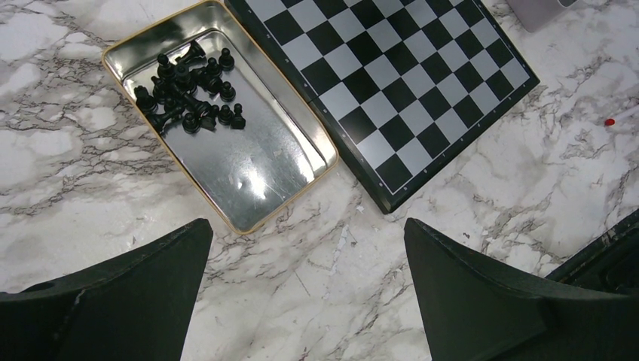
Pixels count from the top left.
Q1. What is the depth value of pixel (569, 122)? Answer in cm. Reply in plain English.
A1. 44.3 cm.

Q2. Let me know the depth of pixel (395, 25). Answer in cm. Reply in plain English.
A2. I'd estimate 37.5 cm.

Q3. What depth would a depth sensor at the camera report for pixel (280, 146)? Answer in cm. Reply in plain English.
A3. Somewhere near 33.3 cm.

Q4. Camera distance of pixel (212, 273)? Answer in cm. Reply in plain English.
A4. Estimated at 30.1 cm.

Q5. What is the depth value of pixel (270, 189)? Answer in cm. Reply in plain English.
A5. The depth is 32.4 cm.

